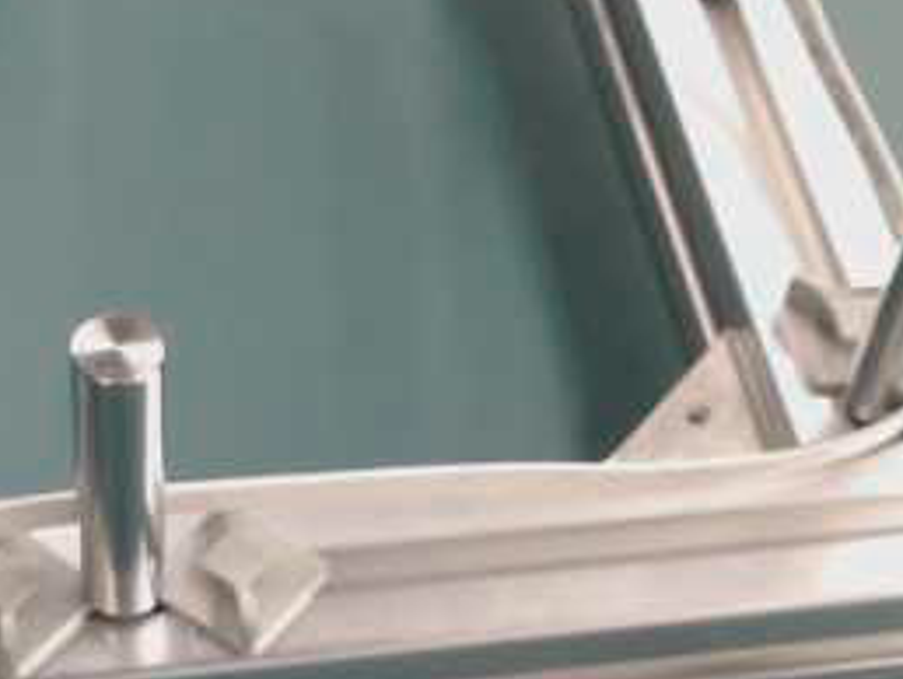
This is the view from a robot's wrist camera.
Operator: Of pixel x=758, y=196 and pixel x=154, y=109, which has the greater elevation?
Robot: pixel x=758, y=196
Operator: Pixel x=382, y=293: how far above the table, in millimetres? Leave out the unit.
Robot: 0
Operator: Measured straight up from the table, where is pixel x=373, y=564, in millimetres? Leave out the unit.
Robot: 28
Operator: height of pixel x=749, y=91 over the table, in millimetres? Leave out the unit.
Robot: 23
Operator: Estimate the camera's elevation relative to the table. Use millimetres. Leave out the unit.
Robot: 291
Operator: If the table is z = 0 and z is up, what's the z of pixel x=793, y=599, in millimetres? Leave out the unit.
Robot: 26
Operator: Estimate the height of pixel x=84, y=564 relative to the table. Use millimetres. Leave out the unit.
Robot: 37
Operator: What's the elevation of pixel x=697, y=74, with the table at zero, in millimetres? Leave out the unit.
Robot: 26
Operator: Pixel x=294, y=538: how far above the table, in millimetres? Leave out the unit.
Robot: 32
